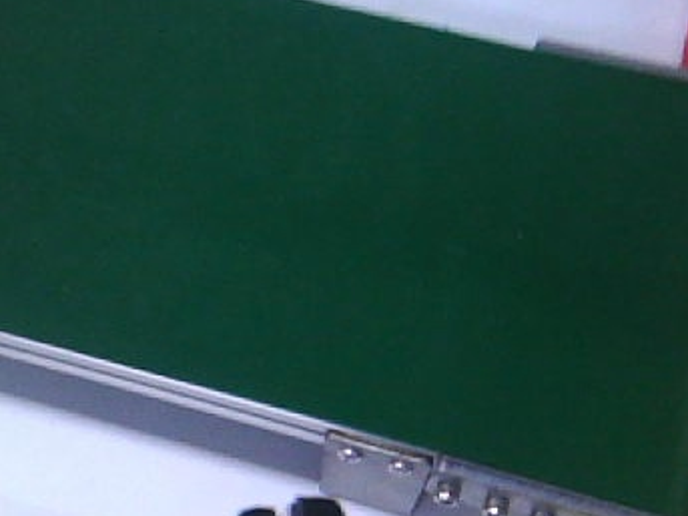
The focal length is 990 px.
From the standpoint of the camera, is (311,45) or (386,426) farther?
(311,45)

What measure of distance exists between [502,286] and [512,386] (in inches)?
1.31

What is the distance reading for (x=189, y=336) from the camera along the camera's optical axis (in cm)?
30.4

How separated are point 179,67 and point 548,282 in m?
0.145

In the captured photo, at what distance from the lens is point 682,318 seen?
0.314 metres

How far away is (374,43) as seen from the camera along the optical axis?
352 mm

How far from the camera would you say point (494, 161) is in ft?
1.098

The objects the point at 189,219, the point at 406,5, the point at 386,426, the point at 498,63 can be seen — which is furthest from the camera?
the point at 406,5

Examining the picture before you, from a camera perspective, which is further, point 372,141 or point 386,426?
point 372,141

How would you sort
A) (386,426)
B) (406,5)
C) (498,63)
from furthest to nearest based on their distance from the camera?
(406,5)
(498,63)
(386,426)

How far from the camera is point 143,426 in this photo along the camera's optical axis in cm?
36.2

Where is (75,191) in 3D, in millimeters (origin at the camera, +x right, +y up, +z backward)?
(-89, 22, -324)

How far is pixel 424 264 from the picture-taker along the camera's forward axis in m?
0.318

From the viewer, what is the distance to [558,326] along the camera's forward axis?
0.311 m

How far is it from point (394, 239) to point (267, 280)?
43 mm

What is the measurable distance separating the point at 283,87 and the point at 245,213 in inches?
1.97

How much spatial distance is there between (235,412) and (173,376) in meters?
0.022

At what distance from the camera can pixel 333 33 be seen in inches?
13.91

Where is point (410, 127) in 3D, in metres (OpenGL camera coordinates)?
(0.022, 0.044, -0.339)

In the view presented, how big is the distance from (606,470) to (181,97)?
184mm

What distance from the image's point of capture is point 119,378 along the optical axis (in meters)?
0.301

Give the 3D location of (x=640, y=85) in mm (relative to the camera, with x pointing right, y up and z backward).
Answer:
(101, 58, -349)

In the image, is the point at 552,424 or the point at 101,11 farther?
the point at 101,11
